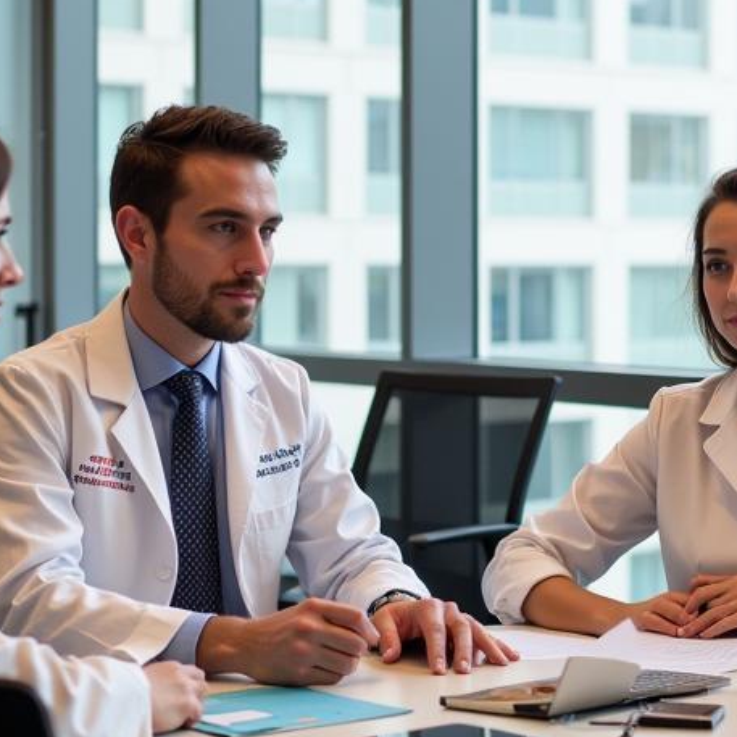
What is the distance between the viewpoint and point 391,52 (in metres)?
9.94

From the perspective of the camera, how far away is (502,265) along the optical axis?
11225 millimetres

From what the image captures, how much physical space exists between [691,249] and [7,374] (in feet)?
3.40

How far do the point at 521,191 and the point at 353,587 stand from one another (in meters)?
9.80

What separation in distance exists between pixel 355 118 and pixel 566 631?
857 centimetres

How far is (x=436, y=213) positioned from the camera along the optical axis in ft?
17.2

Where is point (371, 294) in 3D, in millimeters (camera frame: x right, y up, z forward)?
(18, 393, 10337)

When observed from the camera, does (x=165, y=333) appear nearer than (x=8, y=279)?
No

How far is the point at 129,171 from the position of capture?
2.62 meters

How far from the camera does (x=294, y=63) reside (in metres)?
10.8

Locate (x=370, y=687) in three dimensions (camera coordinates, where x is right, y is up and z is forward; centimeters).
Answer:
(0, -34, 211)

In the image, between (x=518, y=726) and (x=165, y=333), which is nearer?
(x=518, y=726)

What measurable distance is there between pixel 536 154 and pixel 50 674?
10.5 meters

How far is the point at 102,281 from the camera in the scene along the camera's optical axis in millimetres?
6951

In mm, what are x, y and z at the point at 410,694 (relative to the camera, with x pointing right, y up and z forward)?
(45, -343, 2072)

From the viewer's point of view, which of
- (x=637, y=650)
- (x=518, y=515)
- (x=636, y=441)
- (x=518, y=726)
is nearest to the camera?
(x=518, y=726)

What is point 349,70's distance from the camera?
1089 cm

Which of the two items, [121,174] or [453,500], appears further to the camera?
[453,500]

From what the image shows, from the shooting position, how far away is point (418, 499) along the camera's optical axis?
3.94 meters

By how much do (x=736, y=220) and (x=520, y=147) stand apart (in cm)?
925

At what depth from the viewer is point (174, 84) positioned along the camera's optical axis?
7337 millimetres

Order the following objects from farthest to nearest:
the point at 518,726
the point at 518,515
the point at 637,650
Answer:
the point at 518,515
the point at 637,650
the point at 518,726

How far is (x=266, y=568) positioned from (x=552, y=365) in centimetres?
222
